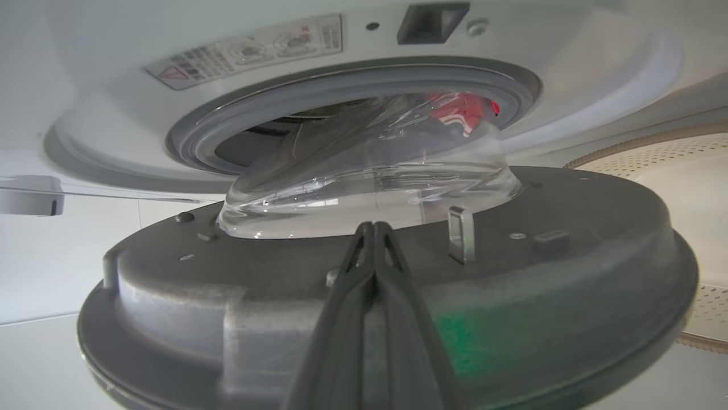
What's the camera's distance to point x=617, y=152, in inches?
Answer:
12 inches
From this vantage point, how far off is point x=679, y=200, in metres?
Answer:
0.35 metres
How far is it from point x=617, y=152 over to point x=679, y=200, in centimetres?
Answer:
14 centimetres
